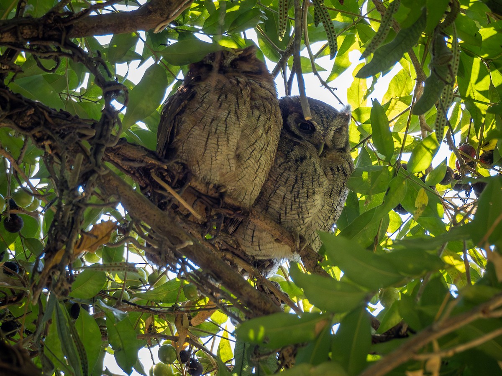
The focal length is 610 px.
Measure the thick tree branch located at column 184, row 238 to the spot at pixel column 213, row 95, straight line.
Around 0.271m.
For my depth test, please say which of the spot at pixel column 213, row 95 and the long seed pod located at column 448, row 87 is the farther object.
The spot at pixel column 213, row 95 is deeper.
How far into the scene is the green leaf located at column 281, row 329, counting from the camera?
Approximately 0.539m.
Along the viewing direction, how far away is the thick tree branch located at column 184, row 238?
Roughly 0.683m.
